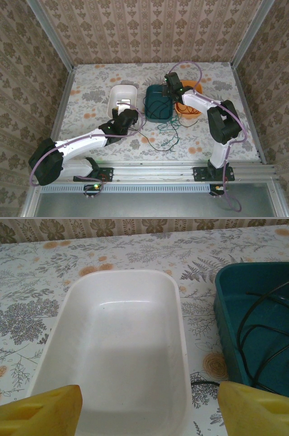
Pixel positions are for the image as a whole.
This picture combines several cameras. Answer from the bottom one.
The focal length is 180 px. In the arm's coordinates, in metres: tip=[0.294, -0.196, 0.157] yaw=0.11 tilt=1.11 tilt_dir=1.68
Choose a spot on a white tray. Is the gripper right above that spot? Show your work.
White tray: pixel (182, 337)
Where the gripper would land: (151, 430)
Error right in the image ≈ 0.038 m
Error up in the image ≈ 0.084 m
Image right, in the arm's axes = (cos(yaw), sin(yaw)) = (cos(0.11), sin(0.11)) = (0.994, 0.110)
Image up, in the arm's axes = (-sin(yaw), cos(yaw)) = (-0.110, 0.994)
Move = error right × image right + error up × image up = 0.038 × (0.994, 0.110) + 0.084 × (-0.110, 0.994) = (0.029, 0.088) m
Goal = tip + move = (0.294, -0.196) + (0.029, 0.088) = (0.323, -0.108) m
Length of the move = √(0.029² + 0.088²) = 0.093 m
Lined up (within 0.02 m)? 0.093 ≥ 0.02, so no
